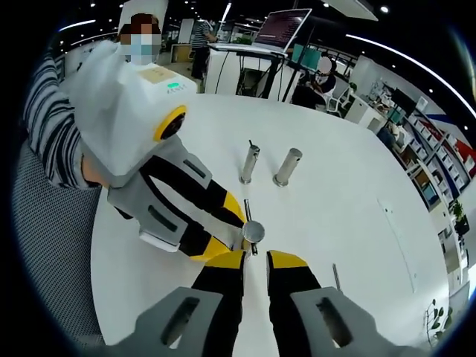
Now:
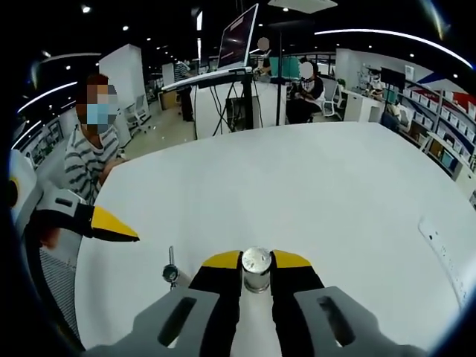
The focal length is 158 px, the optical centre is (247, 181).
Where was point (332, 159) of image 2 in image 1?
[327, 137]
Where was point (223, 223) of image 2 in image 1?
[259, 147]
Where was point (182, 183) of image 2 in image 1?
[226, 119]
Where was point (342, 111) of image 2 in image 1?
[344, 111]
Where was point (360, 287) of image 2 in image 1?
[336, 206]
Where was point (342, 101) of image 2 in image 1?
[347, 103]
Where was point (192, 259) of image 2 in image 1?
[241, 161]
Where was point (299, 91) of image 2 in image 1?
[310, 81]
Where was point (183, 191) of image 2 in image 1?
[228, 124]
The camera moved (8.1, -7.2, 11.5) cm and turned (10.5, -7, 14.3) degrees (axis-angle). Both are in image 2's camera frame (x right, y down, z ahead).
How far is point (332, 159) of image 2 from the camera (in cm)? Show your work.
Match in image 1: (327, 137)
Lens distortion: too large to triangulate
Depth ~ 30.2 cm
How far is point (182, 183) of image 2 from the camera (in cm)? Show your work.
Match in image 1: (226, 119)
Lens distortion: small
Corrected for the turn = (226, 119) rotated by (-10.5, 7, -14.3) degrees = (236, 155)
Shift in x = 236 - 182 = 54 px
Pixels from centre = 236 - 247 = -11 px
Depth = (focal length * move right - pixels from centre * move ahead) / shift = (158 * 8.1 - (-11) * 11.5) / 54 = (1279.8 - (-126.5)) / 54 = 1406.3 / 54 = 26.0 cm
